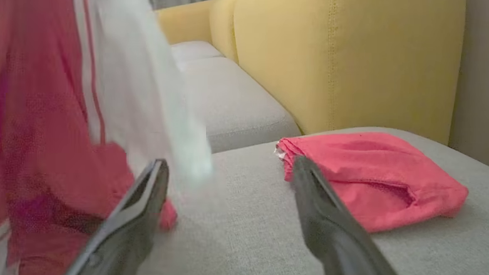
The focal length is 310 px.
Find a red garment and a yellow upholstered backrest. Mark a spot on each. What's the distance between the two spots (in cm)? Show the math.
Red garment: at (397, 190), depth ≈ 29.4 cm
Yellow upholstered backrest: at (349, 21), depth ≈ 55.3 cm
Gap across the image ≈ 27.1 cm
Depth gap = 55.3 - 29.4 = 25.9 cm
Distance = sqrt(gap across the image^2 + depth gap^2) = sqrt(27.1^2 + 25.9^2) = 37.5 cm
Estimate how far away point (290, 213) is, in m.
0.311
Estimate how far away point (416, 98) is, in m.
0.618
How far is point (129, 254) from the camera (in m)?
0.076
